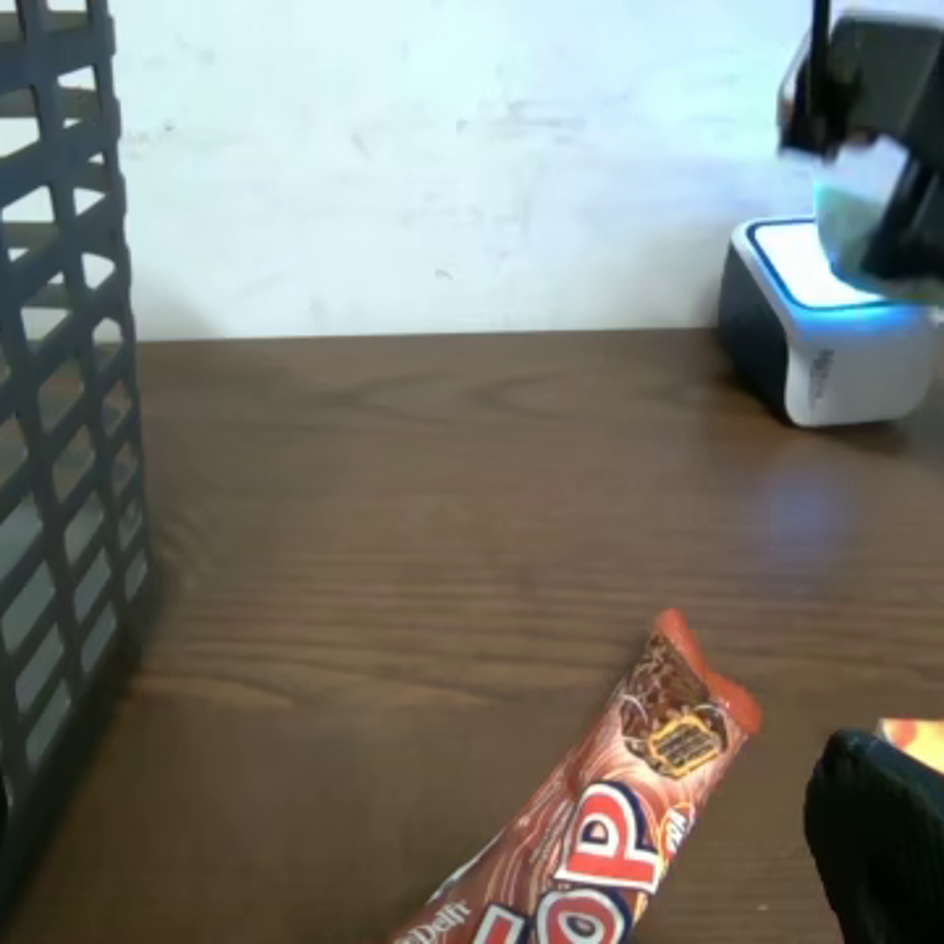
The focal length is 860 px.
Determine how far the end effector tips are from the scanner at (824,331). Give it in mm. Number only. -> 436
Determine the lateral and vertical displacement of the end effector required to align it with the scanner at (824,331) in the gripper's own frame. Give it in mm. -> right: 226 and down: 58
